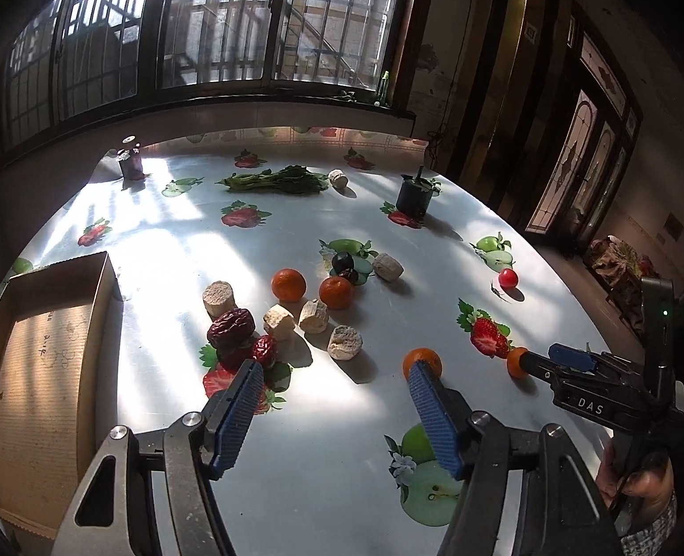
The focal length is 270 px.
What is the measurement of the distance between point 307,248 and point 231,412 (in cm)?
27.4

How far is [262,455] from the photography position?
0.506ft

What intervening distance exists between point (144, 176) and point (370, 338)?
599 millimetres

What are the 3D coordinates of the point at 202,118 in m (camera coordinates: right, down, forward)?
(-0.619, -0.733, 0.959)

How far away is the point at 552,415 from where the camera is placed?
7.87 inches

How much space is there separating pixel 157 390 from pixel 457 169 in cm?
155.7

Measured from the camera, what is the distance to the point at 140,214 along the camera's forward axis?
1.148 ft

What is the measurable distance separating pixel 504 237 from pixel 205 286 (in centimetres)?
47.1

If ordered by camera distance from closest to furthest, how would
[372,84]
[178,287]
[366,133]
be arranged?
[178,287], [366,133], [372,84]

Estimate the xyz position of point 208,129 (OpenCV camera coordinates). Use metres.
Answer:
(-0.604, -0.691, 1.004)

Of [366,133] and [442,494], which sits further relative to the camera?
[366,133]

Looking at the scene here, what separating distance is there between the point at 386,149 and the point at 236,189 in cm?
41.0

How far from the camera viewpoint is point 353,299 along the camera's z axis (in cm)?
28.6

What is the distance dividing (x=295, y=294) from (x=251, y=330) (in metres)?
0.057

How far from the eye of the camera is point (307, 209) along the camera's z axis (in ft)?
1.364

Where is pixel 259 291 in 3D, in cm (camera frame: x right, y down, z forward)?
(-8.4, 1.4, 27.0)

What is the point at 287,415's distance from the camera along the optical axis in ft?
0.595

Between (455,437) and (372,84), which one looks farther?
(372,84)

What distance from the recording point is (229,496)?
4.94 inches

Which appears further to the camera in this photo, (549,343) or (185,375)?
(549,343)

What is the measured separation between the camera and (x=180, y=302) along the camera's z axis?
0.240 metres

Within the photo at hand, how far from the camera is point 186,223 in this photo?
0.342 metres

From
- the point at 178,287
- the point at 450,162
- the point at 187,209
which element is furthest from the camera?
the point at 450,162
